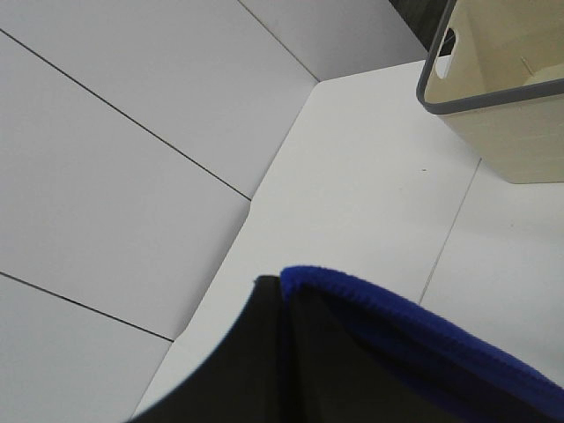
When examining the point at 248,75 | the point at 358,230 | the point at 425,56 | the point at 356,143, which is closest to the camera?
the point at 358,230

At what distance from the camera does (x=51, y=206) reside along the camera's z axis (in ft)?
2.934

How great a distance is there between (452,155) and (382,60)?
74.8cm

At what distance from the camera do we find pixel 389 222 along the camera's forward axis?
0.768 m

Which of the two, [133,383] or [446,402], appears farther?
[133,383]

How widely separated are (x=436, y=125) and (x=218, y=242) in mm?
599

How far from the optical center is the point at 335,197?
913 mm

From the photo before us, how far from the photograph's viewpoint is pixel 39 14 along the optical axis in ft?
2.805

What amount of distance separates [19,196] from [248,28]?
2.146 feet

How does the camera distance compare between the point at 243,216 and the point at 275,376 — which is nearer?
the point at 275,376

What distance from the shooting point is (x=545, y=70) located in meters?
0.695

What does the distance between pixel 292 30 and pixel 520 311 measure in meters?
0.917

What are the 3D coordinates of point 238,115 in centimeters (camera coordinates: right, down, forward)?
(-10.8, -19.7, 112.0)

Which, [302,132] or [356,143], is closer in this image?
[356,143]

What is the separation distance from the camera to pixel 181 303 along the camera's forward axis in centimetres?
107.1

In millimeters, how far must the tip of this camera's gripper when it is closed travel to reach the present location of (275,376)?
48

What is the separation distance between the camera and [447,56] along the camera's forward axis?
631mm

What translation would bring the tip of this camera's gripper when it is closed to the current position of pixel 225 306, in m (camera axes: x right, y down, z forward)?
(-0.126, 0.229, 0.876)

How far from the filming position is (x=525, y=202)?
609mm

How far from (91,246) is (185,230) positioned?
21.4 cm

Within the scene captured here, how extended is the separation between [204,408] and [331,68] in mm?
1293

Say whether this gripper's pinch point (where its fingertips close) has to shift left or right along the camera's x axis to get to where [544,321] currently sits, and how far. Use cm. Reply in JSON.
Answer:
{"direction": "right", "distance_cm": 31.0}

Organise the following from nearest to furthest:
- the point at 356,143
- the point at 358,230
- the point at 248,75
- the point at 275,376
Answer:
the point at 275,376 < the point at 358,230 < the point at 356,143 < the point at 248,75

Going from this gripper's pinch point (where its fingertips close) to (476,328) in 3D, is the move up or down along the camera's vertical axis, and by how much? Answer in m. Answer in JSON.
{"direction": "down", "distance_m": 0.144}

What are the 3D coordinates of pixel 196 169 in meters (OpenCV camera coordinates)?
(-0.205, -0.056, 1.069)

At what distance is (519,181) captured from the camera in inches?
24.49

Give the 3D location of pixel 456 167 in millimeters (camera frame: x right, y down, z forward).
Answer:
(292, -40, 725)
